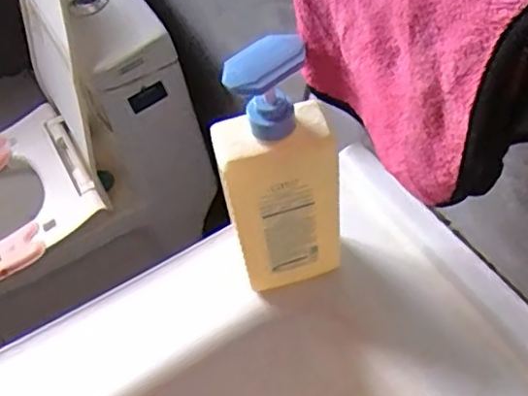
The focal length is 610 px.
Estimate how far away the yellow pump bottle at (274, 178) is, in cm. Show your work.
Opposite edges: (249, 45), (306, 279)
Actual size ~ 19.4 cm
Size in the image = sqrt((306 - 249)**2 + (279 - 45)**2) = 241 px
Distance = focal length * actual size / size in the image = 610 * 19.4 / 241 = 49.1 cm
